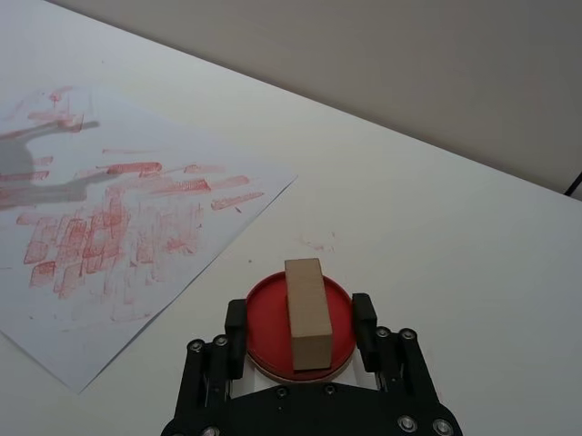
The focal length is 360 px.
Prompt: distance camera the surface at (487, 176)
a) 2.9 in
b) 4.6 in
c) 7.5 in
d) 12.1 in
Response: d)

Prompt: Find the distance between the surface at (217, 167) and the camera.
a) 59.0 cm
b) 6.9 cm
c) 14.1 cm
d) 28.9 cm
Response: d)

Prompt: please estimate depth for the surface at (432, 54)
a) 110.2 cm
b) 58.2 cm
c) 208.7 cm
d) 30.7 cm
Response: d)

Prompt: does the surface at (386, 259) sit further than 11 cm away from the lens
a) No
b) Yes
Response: b)

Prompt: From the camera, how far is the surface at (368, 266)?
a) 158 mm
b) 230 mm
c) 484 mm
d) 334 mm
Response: b)

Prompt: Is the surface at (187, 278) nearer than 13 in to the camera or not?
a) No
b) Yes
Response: b)

